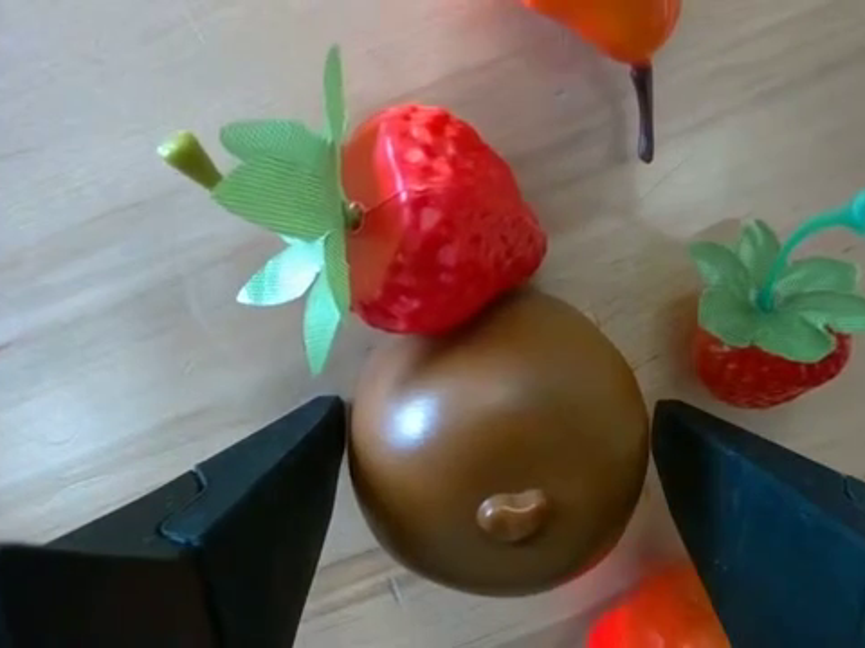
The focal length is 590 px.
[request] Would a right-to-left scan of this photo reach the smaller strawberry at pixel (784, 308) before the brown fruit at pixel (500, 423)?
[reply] yes
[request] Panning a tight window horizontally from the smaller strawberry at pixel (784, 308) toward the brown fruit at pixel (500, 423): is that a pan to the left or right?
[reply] left
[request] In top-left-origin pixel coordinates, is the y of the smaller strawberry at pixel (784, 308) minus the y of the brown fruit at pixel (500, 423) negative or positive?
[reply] negative
